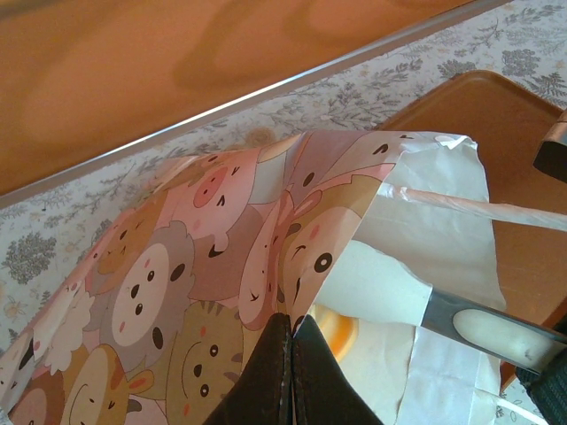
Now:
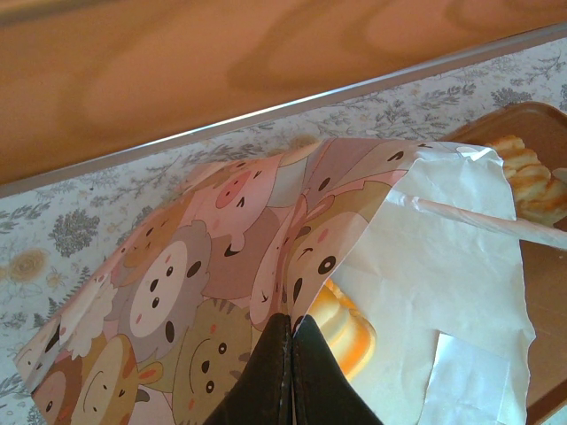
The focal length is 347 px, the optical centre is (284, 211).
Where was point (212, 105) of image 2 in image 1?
[161, 109]
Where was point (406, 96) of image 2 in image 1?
[356, 78]
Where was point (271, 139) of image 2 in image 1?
[226, 136]
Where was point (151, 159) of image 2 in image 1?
[105, 171]
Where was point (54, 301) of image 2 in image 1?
[15, 332]
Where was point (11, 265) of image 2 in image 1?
out of view
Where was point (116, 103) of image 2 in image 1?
[58, 117]
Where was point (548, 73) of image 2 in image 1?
[489, 42]
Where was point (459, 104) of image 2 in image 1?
[408, 80]
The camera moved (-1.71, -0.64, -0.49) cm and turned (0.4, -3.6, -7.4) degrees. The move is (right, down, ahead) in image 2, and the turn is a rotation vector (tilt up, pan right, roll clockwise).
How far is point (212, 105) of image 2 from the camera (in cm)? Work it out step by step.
In image 1: (161, 109)
Lens distortion: small
Without the rotation = (161, 109) rotated by (-0.4, 3.6, 7.4) degrees = (199, 100)
Parallax in x = 199 - 212 = -13 px
Pixels from centre = 199 - 284 = -85 px
Depth = (focal length * move right - pixels from centre * move ahead) / parallax = (347 * (-1.71) - (-85) * (-0.49)) / (-13) = (-593.37 - 41.65) / (-13) = -635.02 / (-13) = 48.8 cm
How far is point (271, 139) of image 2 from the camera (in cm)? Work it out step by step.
In image 1: (226, 136)
Lens distortion: small
Without the rotation = (226, 136) rotated by (-0.4, 3.6, 7.4) degrees = (258, 134)
Parallax in x = 258 - 271 = -13 px
Pixels from centre = 258 - 284 = -26 px
Depth = (focal length * move right - pixels from centre * move ahead) / parallax = (347 * (-1.71) - (-26) * (-0.49)) / (-13) = (-593.37 - 12.74) / (-13) = -606.11 / (-13) = 46.6 cm
